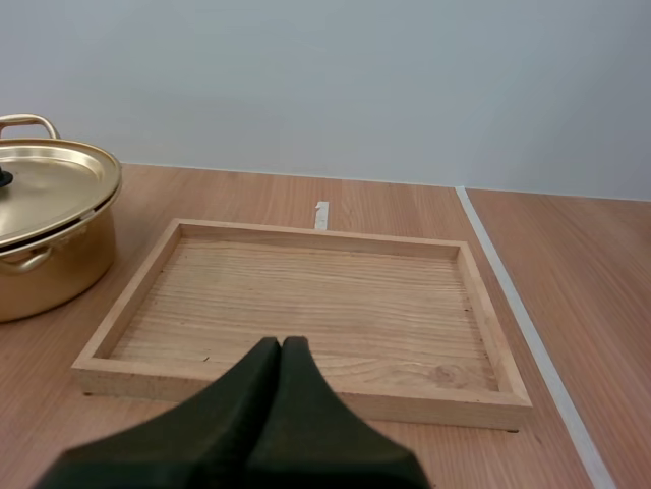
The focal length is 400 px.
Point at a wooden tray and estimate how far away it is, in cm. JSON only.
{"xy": [394, 313], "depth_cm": 29.3}
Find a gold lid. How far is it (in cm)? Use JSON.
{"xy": [64, 178], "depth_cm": 29.8}
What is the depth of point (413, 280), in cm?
32.3
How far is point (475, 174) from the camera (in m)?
0.473
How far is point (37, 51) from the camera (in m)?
0.411
